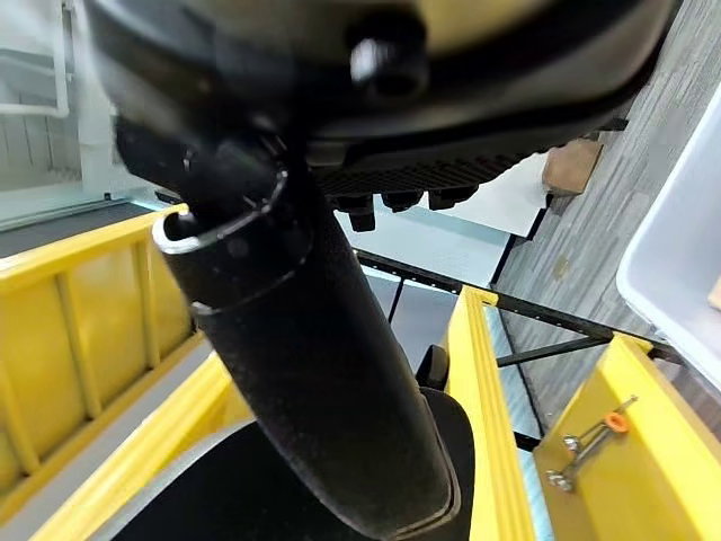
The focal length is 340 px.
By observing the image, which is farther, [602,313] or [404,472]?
[602,313]

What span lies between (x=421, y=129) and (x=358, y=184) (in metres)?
0.02

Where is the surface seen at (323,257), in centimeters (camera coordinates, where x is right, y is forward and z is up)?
(-0.7, 6.5, 0.5)

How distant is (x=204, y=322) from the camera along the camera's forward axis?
6.8 centimetres

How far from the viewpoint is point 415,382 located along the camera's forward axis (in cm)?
8.8

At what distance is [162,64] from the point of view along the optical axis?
0.05 meters

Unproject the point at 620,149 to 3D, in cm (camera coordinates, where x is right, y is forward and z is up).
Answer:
(113.1, 148.1, 58.1)

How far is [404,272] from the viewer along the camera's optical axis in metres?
0.97

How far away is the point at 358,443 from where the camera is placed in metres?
0.08

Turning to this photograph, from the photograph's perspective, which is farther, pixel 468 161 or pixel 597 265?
pixel 597 265

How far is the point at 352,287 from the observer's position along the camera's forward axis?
0.07 m

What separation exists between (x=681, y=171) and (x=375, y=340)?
0.52 meters

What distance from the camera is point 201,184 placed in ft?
0.20

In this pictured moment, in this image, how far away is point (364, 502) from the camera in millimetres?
88

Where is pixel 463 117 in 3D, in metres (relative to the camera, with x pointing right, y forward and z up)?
(0.019, 0.062, 0.030)

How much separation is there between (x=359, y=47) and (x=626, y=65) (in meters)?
0.04

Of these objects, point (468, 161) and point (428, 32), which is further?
point (468, 161)

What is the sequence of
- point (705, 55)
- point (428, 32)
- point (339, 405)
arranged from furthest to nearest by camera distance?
point (705, 55) → point (339, 405) → point (428, 32)

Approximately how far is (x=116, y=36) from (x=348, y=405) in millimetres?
73

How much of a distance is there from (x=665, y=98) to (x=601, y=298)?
794mm

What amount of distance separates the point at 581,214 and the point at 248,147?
1931 millimetres

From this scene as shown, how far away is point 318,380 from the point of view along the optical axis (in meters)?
0.07

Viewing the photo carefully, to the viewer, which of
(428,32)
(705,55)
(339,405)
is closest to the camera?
(428,32)
